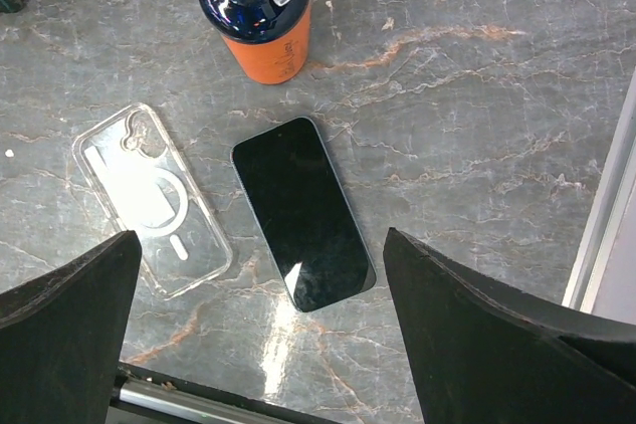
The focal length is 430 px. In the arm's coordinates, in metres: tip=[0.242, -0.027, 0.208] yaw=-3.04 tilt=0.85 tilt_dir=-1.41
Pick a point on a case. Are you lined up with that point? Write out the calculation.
Case: pixel (135, 169)
Going straight down, the gripper lands at: (282, 203)
Error right in the picture ~ -0.121 m
Error up in the picture ~ 0.028 m
Picture right, in the arm's axes = (cos(yaw), sin(yaw)) = (cos(-3.04), sin(-3.04)) = (-0.995, -0.101)
Picture up, in the arm's axes = (-sin(yaw), cos(yaw)) = (0.101, -0.995)
Move = error right * picture right + error up * picture up = -0.121 * (-0.995, -0.101) + 0.028 * (0.101, -0.995) = (0.123, -0.016) m
Target = tip + move = (0.242, -0.027) + (0.123, -0.016) = (0.365, -0.043) m
Length of the move = sqrt(0.123**2 + (-0.016)**2) = 0.124 m
Lined up (within 0.02 m)? 0.124 >= 0.02, so no
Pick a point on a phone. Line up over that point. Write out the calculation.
Phone: pixel (288, 179)
Going straight down, the gripper lands at: (282, 203)
Error right in the picture ~ 0.005 m
Error up in the picture ~ 0.019 m
Picture right, in the arm's axes = (cos(yaw), sin(yaw)) = (cos(-3.04), sin(-3.04)) = (-0.995, -0.101)
Picture up, in the arm's axes = (-sin(yaw), cos(yaw)) = (0.101, -0.995)
Move = error right * picture right + error up * picture up = 0.005 * (-0.995, -0.101) + 0.019 * (0.101, -0.995) = (-0.003, -0.019) m
Target = tip + move = (0.242, -0.027) + (-0.003, -0.019) = (0.239, -0.046) m
Length of the move = sqrt((-0.003)**2 + (-0.019)**2) = 0.019 m
Already lined up (within 0.02 m)? 0.019 < 0.02, so yes
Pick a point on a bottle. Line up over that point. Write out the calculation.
Bottle: pixel (270, 30)
Going straight down, the gripper lands at: (282, 203)
Error right in the picture ~ -0.001 m
Error up in the picture ~ 0.092 m
Picture right, in the arm's axes = (cos(yaw), sin(yaw)) = (cos(-3.04), sin(-3.04)) = (-0.995, -0.101)
Picture up, in the arm's axes = (-sin(yaw), cos(yaw)) = (0.101, -0.995)
Move = error right * picture right + error up * picture up = -0.001 * (-0.995, -0.101) + 0.092 * (0.101, -0.995) = (0.010, -0.091) m
Target = tip + move = (0.242, -0.027) + (0.010, -0.091) = (0.252, -0.118) m
Length of the move = sqrt(0.010**2 + (-0.091)**2) = 0.092 m
Already lined up (within 0.02 m)? 0.092 >= 0.02, so no
